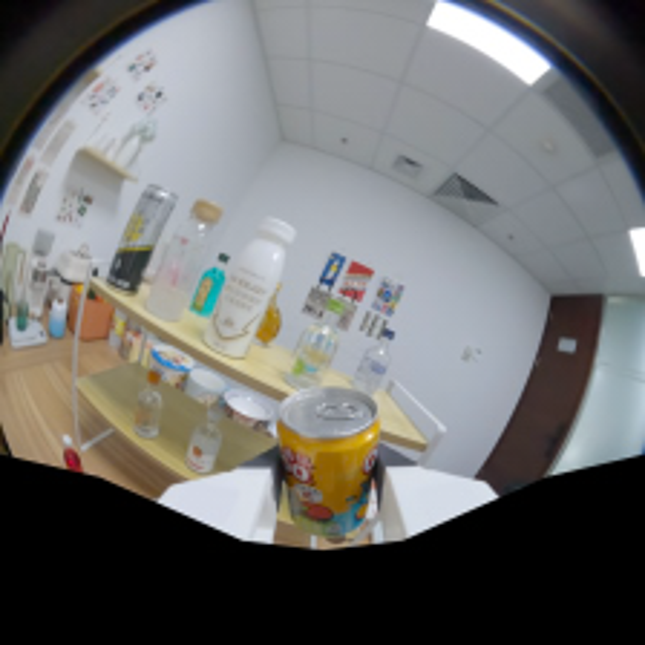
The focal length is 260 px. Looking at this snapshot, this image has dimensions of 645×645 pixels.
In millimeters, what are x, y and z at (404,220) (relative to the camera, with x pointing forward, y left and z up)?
(2045, -736, 936)

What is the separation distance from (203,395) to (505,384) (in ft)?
9.245

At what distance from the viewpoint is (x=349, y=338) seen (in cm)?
208.6

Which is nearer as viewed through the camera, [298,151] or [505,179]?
[505,179]

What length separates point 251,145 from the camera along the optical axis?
158.7 cm

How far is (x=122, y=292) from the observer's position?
24.0 cm

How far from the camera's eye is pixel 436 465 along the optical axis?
2183 millimetres

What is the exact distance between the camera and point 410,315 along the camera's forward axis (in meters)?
2.087

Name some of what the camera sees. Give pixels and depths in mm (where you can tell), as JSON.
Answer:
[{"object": "white plastic jug", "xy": [249, 289], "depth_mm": 235}, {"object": "dark-filled glass bottle", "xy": [142, 237]}, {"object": "wooden two-tier shelf", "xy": [174, 338], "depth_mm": 222}]

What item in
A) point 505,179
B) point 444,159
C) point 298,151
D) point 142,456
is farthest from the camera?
point 298,151

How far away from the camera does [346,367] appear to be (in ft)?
6.883

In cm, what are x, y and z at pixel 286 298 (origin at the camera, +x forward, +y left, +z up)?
(205.8, 29.9, 21.7)

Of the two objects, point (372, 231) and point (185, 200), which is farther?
point (372, 231)

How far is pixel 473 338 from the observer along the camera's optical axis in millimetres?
2111

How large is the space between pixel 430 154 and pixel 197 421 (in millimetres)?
2066

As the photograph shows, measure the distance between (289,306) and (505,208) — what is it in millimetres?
2053

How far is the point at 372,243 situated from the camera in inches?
80.71

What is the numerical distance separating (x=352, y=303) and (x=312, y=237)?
656mm
